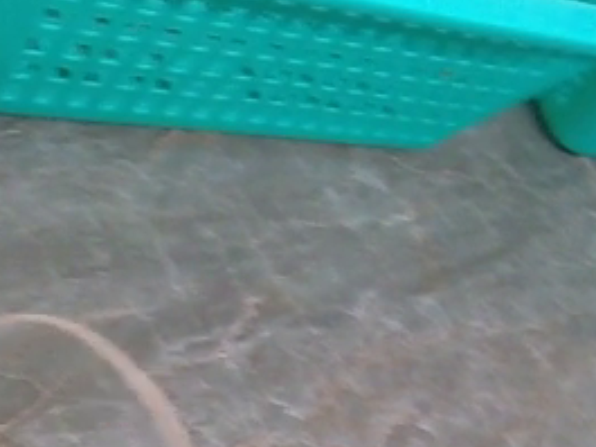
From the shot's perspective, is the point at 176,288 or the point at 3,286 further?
the point at 176,288

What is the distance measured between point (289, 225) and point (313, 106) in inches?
1.61

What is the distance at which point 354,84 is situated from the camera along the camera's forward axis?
0.942 feet

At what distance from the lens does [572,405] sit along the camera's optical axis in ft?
1.09

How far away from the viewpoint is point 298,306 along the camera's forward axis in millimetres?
292

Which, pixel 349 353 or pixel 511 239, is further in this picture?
pixel 511 239

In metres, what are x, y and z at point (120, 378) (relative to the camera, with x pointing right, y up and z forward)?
(-0.050, -0.044, 0.245)

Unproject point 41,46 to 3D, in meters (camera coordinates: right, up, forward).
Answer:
(-0.067, 0.046, 0.235)

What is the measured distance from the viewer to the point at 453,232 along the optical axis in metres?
0.35

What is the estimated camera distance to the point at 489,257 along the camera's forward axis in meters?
0.35

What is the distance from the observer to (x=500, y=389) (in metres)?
0.32

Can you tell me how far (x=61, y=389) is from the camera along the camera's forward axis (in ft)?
0.77

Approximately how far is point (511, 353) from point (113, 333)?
155mm

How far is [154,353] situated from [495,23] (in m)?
0.13

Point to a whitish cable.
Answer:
[158, 407]

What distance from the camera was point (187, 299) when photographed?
0.27 m

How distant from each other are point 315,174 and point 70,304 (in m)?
0.11

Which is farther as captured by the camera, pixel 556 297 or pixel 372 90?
pixel 556 297
